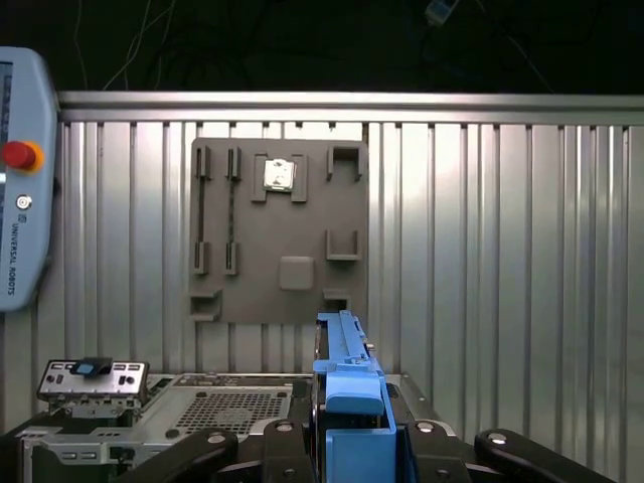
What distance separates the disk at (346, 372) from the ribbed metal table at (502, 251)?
~40.7 centimetres
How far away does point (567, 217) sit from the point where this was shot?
~48.2 centimetres
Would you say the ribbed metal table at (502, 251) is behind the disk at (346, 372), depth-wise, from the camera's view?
yes
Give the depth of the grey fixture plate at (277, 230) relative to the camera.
~46.6 centimetres
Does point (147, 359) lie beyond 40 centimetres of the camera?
yes
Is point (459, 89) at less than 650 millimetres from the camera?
no
